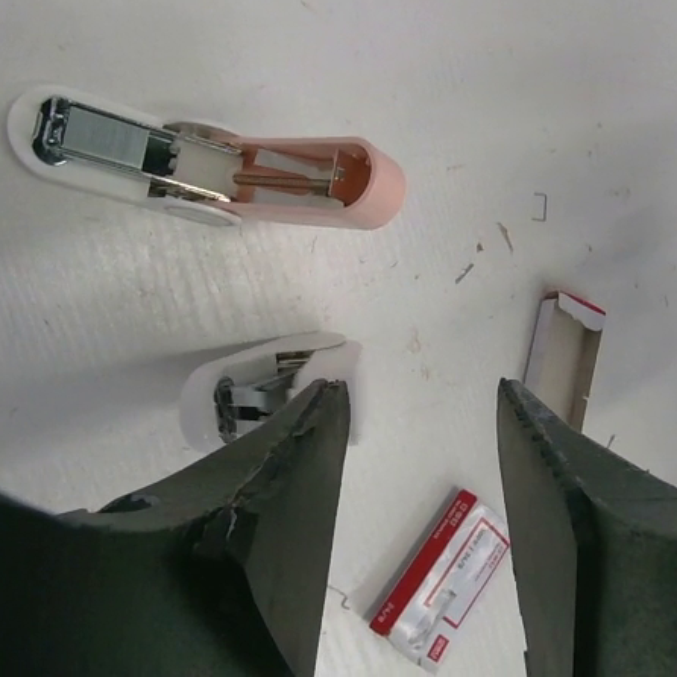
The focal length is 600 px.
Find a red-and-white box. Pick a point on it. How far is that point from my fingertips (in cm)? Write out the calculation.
Where the fingertips would meet: pixel (420, 390), depth ~ 14.9 cm
Red-and-white box: pixel (427, 607), depth ~ 24.2 cm
Ahead = object depth - fingertip depth = 24.2 - 14.9 = 9.3 cm
Right of the fingertips ~ 0.3 cm
Down from the fingertips ~ 10.0 cm
Straight-line distance = sqrt(ahead**2 + right**2 + down**2) = sqrt(9.3**2 + 0.3**2 + 10.0**2) = 13.7 cm
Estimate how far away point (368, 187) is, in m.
0.152
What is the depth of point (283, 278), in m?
0.215
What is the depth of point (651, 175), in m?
0.328
